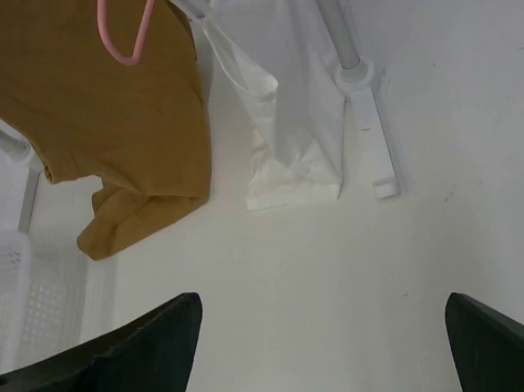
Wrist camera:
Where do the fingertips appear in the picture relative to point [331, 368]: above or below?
above
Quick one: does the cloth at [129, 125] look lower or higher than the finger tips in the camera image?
higher
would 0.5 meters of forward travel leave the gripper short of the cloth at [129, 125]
no
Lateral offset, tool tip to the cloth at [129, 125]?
0.223 meters to the left
